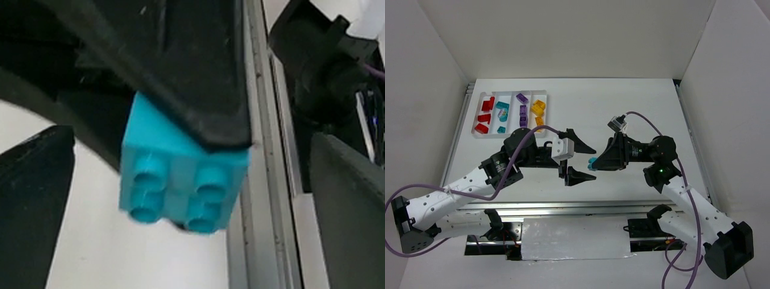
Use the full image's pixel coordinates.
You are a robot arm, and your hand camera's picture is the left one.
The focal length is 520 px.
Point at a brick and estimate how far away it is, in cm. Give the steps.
Location: (183, 171)
Edge pixels: (122, 151), (239, 191)
Size in the image = √((239 − 122)² + (191 − 151)²) = 124 px
Real size ≈ 3.1 cm
Distance = focal length × real size ÷ size in the image = 520 × 3.1 ÷ 124 = 13.0 cm
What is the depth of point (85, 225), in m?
0.51
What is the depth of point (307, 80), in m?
0.46
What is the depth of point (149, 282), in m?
0.47
